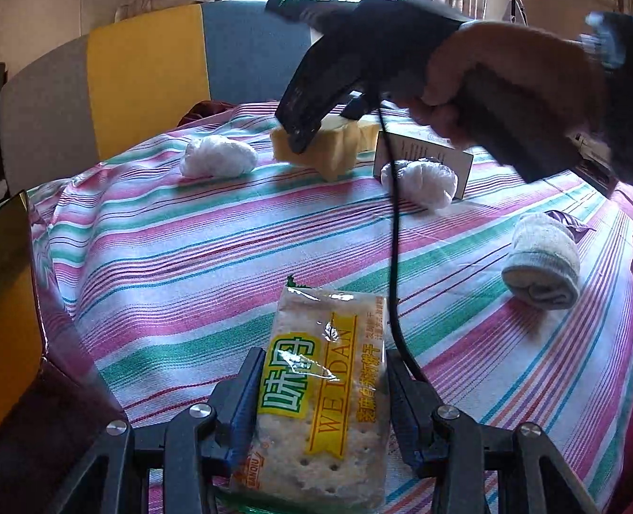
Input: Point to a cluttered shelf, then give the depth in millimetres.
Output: This photo doesn't show any cluttered shelf.
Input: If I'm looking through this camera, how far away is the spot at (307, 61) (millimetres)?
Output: I'd estimate 143 mm.
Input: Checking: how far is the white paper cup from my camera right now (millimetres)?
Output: I don't see any white paper cup in this image.
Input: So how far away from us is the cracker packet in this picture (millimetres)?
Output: The depth is 90 mm.
